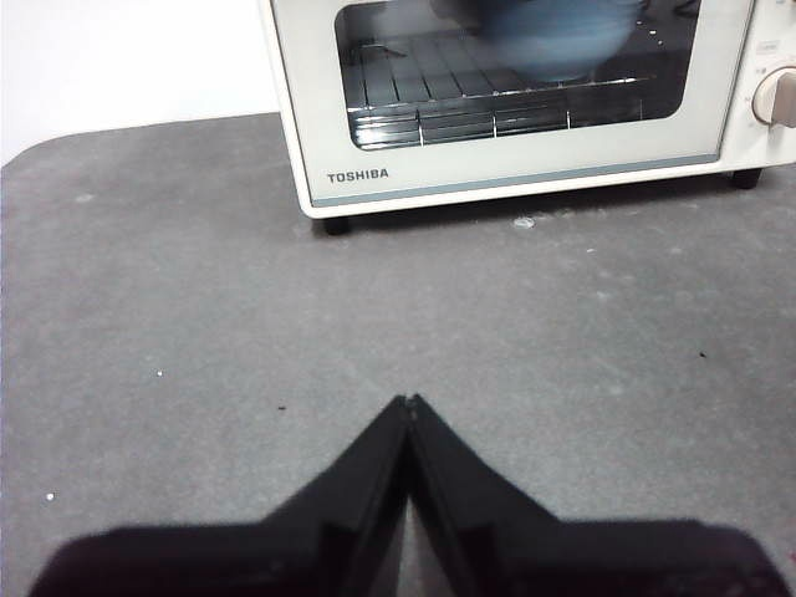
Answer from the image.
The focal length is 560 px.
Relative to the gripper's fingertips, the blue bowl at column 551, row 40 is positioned 91mm to the right, 99mm up and 294mm forward.
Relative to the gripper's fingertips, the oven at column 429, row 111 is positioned 14mm to the right, 57mm up and 290mm forward.
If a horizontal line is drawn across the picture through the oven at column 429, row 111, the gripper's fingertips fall below it.
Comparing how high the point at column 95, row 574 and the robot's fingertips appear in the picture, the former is lower.
